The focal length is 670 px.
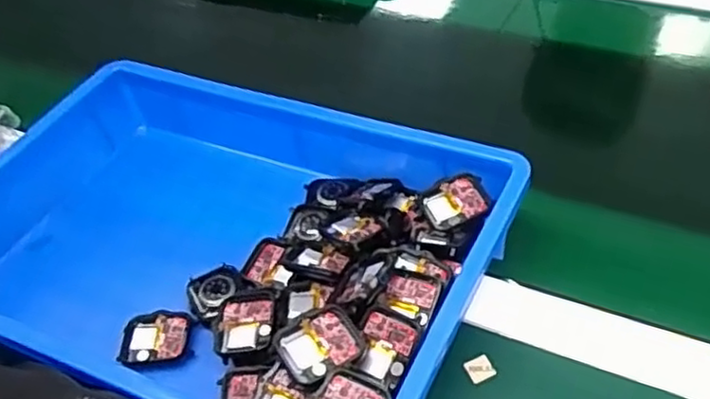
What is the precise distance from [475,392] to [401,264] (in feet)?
0.297

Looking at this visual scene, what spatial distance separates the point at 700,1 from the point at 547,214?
31.4cm

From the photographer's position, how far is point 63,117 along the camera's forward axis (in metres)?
0.555

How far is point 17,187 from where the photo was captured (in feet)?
1.758

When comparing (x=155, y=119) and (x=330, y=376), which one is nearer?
(x=330, y=376)

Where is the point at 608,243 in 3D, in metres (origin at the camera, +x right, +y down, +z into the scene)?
(0.204, 0.035, 0.523)

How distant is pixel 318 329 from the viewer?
0.369m

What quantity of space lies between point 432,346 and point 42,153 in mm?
360

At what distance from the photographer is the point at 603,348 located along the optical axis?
52.8 cm

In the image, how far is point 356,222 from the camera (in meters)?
0.467

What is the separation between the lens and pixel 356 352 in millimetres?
360

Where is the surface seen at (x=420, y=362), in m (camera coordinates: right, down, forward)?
(0.035, 0.087, 0.350)

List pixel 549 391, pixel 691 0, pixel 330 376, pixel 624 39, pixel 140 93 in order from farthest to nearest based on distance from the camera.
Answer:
1. pixel 624 39
2. pixel 691 0
3. pixel 140 93
4. pixel 549 391
5. pixel 330 376

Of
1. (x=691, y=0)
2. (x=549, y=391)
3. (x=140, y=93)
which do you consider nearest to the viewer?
(x=549, y=391)

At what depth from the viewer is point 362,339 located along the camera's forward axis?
0.367m

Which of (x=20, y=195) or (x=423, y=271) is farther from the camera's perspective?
(x=20, y=195)

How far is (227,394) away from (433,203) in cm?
17.4

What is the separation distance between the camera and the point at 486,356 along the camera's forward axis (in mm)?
413

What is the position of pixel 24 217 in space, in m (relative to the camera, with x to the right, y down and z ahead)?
(-0.255, 0.015, 0.545)

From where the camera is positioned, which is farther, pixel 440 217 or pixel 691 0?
pixel 691 0

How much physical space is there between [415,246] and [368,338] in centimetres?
7.3

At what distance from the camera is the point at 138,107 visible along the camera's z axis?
1.984 ft

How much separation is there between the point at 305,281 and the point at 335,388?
0.110 meters
